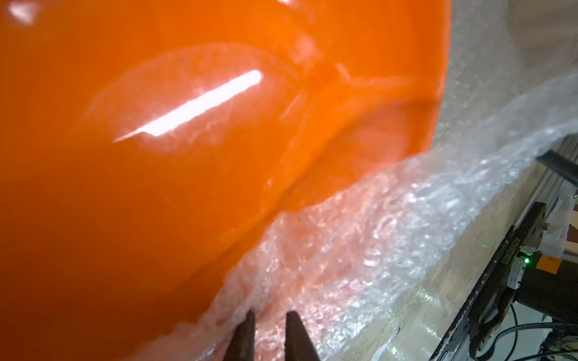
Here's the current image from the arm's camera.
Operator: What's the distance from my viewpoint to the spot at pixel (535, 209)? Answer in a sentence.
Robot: Relative to the camera, the spot at pixel (535, 209) sits at a depth of 33.4 centimeters.
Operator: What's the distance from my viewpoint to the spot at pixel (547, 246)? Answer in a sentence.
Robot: Relative to the camera, the spot at pixel (547, 246) sits at a depth of 31.6 centimeters.
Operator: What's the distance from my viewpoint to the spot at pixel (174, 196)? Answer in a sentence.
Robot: Relative to the camera, the spot at pixel (174, 196) sits at a depth of 6.3 centimeters.
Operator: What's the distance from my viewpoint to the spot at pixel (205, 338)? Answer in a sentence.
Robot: Relative to the camera, the spot at pixel (205, 338) sits at a depth of 8.1 centimeters.
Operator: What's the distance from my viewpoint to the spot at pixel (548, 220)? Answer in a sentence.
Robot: Relative to the camera, the spot at pixel (548, 220) sits at a depth of 36.4 centimeters.
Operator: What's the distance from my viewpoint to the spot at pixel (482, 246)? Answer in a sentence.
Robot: Relative to the camera, the spot at pixel (482, 246) sits at a depth of 25.2 centimeters.
